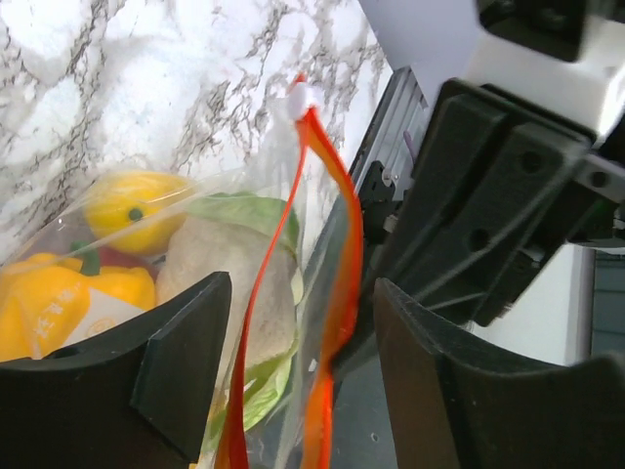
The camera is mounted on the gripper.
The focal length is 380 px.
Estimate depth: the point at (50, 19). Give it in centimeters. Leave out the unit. 26.6
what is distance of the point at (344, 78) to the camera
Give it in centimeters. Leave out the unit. 53.6
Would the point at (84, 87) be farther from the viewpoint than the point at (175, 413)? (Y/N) Y.
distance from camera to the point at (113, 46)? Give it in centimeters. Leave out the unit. 29.8
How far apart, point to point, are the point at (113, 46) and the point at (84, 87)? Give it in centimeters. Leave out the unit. 4.4
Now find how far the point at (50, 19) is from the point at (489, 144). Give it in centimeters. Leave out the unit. 30.4
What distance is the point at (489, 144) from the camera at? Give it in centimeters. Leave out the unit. 14.1
